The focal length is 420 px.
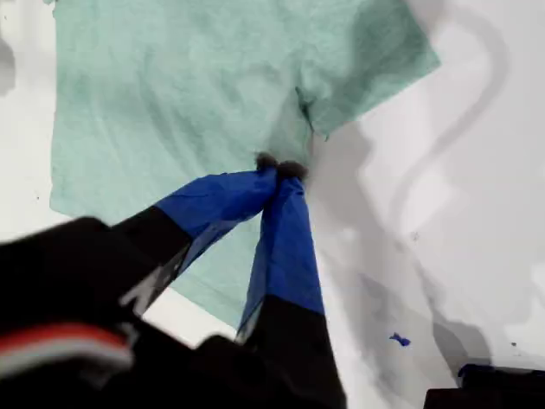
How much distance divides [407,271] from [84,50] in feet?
1.091

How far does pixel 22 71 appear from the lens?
452mm

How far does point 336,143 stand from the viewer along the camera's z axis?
298 mm

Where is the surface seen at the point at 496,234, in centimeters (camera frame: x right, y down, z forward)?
(14.1, 1.9, 26.8)

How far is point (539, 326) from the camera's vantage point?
26.5 centimetres

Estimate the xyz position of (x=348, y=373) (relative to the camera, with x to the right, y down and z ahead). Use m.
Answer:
(0.060, 0.134, 0.338)

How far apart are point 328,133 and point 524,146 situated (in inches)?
4.68

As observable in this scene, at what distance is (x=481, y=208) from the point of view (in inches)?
10.57

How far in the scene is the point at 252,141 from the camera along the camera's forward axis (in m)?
0.316

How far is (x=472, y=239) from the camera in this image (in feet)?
0.899

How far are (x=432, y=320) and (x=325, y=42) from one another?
0.660 ft

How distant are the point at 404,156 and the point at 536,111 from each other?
7.7 centimetres

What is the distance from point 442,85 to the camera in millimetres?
264

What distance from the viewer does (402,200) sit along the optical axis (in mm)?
288

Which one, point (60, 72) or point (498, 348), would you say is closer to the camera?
point (498, 348)

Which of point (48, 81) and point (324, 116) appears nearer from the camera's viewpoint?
point (324, 116)

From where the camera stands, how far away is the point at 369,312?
1.048ft

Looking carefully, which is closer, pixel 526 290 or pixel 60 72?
pixel 526 290

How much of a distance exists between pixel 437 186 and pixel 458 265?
0.055m

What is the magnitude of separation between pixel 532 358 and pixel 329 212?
0.522ft

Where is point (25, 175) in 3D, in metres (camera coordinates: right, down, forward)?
(-0.275, -0.032, 0.477)
